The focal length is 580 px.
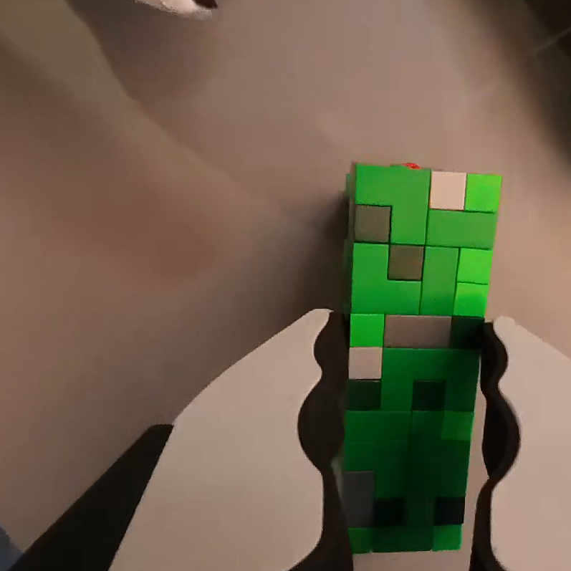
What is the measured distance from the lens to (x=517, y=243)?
19.4 centimetres

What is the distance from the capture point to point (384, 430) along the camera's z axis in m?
0.136

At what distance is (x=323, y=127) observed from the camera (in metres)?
0.200

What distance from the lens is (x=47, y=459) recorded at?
22.1 cm

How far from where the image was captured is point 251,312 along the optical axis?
8.20 inches

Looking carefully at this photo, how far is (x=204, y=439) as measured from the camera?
92mm

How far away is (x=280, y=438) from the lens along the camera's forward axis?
0.295 ft

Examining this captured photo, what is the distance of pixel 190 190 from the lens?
0.678 ft

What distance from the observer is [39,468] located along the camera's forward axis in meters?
0.222
